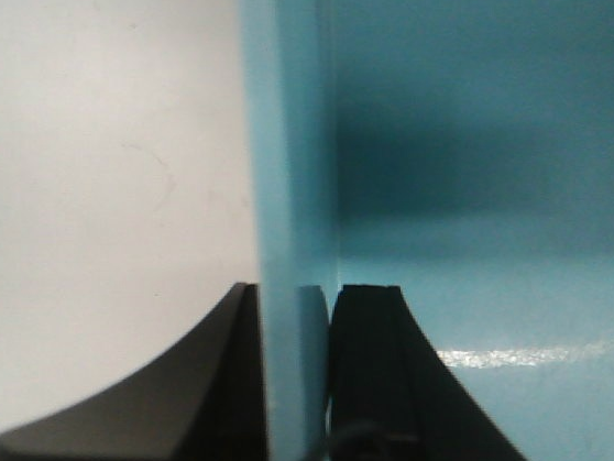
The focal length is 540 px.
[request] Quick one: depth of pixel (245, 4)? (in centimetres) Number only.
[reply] 18
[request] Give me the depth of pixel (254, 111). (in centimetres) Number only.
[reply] 19
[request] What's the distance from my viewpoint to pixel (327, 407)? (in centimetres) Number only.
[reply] 8
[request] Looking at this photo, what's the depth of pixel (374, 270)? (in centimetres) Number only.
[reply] 18
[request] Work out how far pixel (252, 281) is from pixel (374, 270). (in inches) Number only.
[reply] 2
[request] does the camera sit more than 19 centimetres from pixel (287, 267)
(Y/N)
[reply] N
